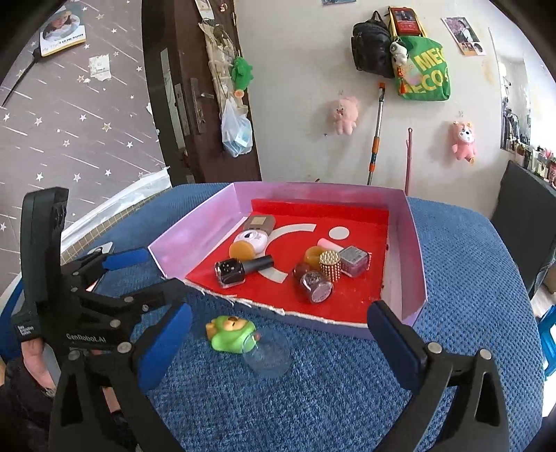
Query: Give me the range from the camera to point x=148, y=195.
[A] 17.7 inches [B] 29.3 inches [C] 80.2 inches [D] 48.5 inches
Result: B
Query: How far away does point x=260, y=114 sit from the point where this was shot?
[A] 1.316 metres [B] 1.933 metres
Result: A
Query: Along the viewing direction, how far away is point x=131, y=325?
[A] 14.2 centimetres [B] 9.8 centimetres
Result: B
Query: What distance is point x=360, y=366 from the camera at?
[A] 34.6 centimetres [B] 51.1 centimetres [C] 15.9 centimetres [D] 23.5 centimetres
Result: C
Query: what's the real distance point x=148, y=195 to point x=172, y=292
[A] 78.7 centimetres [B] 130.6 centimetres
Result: A
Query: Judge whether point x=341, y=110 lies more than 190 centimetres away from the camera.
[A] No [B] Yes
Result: A
